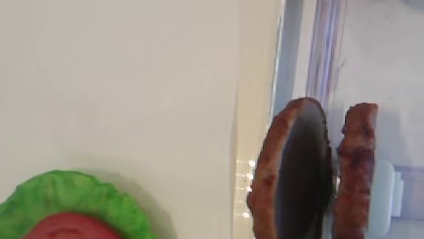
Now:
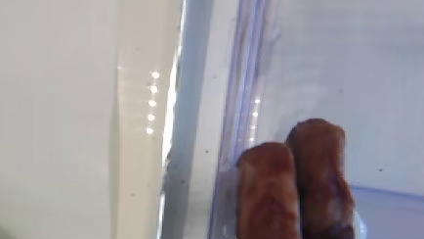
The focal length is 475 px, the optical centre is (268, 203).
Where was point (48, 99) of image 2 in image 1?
[194, 118]
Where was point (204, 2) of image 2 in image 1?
[291, 48]
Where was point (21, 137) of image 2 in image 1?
[177, 144]
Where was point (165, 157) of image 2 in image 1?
hidden
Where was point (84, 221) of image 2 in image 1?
[214, 200]
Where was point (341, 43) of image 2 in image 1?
[387, 65]
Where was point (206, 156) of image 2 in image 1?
hidden
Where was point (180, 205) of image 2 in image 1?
hidden
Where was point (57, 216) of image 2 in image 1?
[196, 197]
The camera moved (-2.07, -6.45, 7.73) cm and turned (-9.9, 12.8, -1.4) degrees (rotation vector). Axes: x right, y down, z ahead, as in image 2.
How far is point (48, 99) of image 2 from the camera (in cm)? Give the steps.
In image 1: (194, 118)
Lens distortion: small
Without the rotation = (194, 118) rotated by (9.9, -12.8, 1.4) degrees = (76, 17)
Parallax in y = 17 - 99 = -82 px
Pixels from centre = 17 - 203 = -186 px
Depth = (focal length * move down - pixels from centre * move ahead) / parallax = (475 * (-6.45) - (-186) * 7.73) / (-82) = (-3063.75 - (-1437.78)) / (-82) = -1625.97 / (-82) = 19.8 cm
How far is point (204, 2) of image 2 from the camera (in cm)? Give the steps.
In image 1: (291, 48)
Lens distortion: small
Without the rotation = (291, 48) rotated by (9.9, -12.8, 1.4) degrees = (187, -53)
Parallax in y = -53 - 2 = -55 px
Pixels from centre = -53 - 203 = -256 px
Depth = (focal length * move down - pixels from centre * move ahead) / parallax = (475 * (-6.45) - (-256) * 7.73) / (-55) = (-3063.75 - (-1978.88)) / (-55) = -1084.87 / (-55) = 19.7 cm
